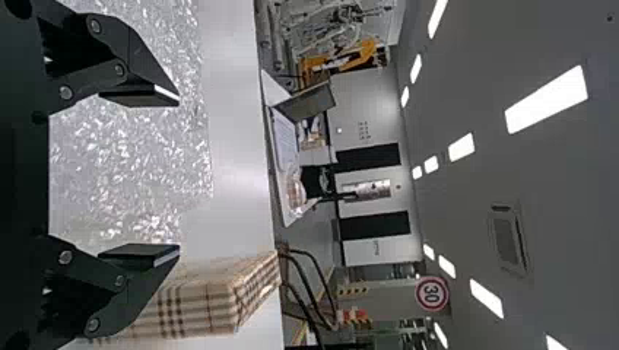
**Question:** Estimate the camera's range to the spot at pixel (161, 235). Give it in feet. No need to be exact. Just the number.
**Answer:** 1

**Question:** At what distance from the camera does the spot at pixel (399, 158) appear (feet)? No need to be exact. Just the number.
**Answer:** 35

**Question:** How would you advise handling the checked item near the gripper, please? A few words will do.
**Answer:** Grip it gently to avoid crushing it.

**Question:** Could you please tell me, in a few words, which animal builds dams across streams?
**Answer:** The beaver

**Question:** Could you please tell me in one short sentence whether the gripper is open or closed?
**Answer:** The gripper is open.

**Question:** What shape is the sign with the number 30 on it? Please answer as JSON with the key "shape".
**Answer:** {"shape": "circle"}

**Question:** Which sits in front relative to the camera, the spot at pixel (482, 169) or the spot at pixel (228, 57)?
**Answer:** spot at pixel (228, 57)

